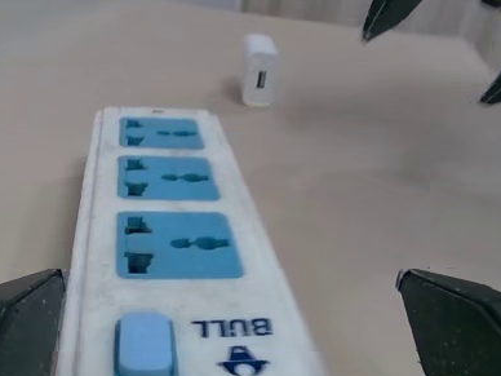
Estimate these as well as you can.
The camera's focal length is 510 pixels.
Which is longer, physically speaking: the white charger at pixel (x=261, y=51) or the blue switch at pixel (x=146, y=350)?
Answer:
The white charger
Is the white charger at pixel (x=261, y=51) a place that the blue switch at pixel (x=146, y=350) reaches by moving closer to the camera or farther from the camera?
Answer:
Farther
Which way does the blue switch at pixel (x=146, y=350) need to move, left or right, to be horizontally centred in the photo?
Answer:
Right
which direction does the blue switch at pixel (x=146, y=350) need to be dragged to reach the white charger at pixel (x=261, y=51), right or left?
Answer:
Right
